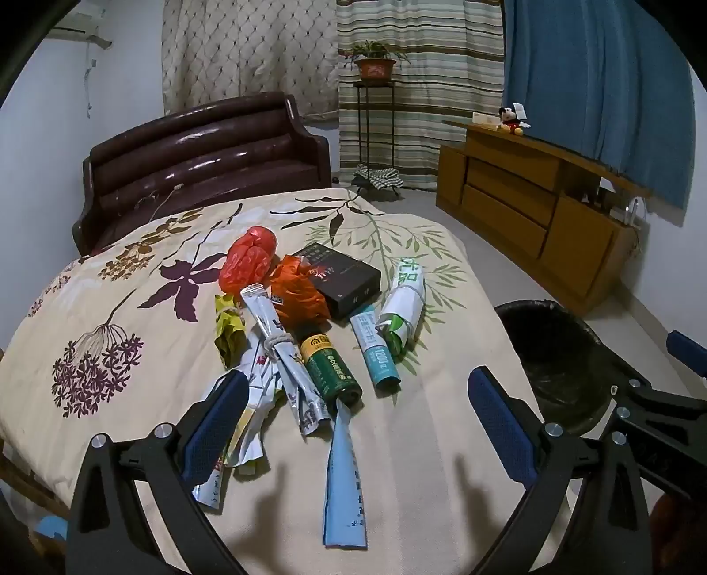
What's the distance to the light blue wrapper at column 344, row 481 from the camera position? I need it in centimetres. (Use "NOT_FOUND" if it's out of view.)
11.6 cm.
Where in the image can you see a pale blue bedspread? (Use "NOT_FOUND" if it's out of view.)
NOT_FOUND
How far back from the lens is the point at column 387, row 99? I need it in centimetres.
169.8 cm.
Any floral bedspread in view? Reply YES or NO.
YES.
